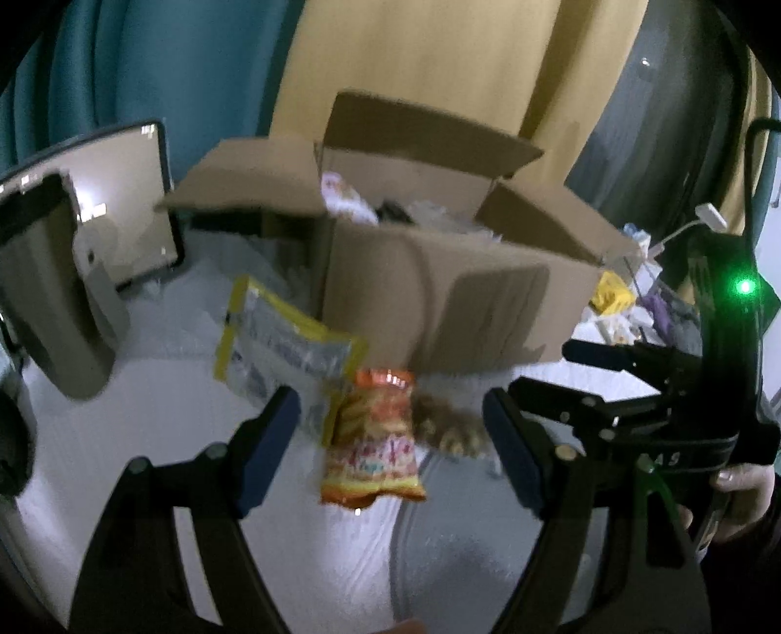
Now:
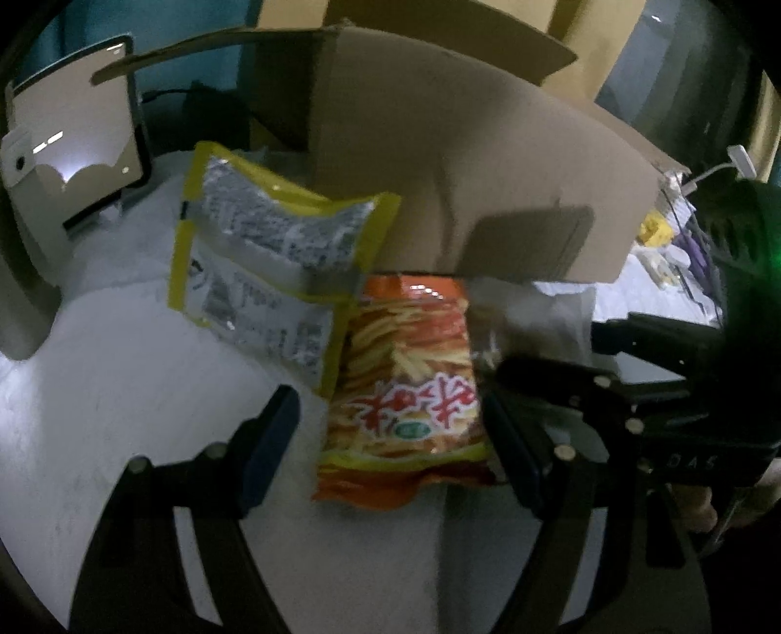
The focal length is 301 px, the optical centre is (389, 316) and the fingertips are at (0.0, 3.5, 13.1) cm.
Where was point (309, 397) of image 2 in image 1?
[315, 445]
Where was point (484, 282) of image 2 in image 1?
[431, 377]
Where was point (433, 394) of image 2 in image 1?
[387, 447]
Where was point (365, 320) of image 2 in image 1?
[349, 403]
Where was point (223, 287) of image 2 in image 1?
[259, 375]
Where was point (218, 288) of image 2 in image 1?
[255, 374]
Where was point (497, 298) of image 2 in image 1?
[439, 390]
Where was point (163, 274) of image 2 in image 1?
[208, 354]
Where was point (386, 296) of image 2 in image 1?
[362, 386]
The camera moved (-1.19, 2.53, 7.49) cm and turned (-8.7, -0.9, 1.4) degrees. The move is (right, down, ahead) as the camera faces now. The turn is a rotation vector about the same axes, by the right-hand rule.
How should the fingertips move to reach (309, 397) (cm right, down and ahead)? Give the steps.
Match in image 1: (315, 445)
Lens distortion: too large to triangulate
Depth by eye ≈ 12.0 cm
Right of the camera ≈ -3.4 cm
Down from the camera ≈ 3.4 cm
Offset = (right, down, depth) - fingertips = (-3.4, 3.4, 12.0) - (0.0, 3.5, 13.1) = (-3.4, -0.1, -1.1) cm
Between the fingers? maybe
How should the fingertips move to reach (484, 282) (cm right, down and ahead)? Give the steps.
Match in image 1: (431, 377)
Lens distortion: small
Corrected for the turn = (431, 377) rotated by (8.7, 0.9, -1.4) degrees = (436, 330)
Shift in x = 436 - 484 = -48 px
Pixels from centre = 436 - 389 = 47 px
Depth = (focal length · move right - pixels from centre · move ahead) / shift = (301 · (-1.19) - 47 · 7.49) / (-48) = (-358.19 - 352.03) / (-48) = -710.22 / (-48) = 14.8 cm
Right of the camera ≈ 4.9 cm
Down from the camera ≈ -1.7 cm
Offset = (right, down, depth) - fingertips = (4.9, -1.7, 14.8) - (0.0, 3.5, 13.1) = (4.9, -5.2, 1.7) cm
Between the fingers? no
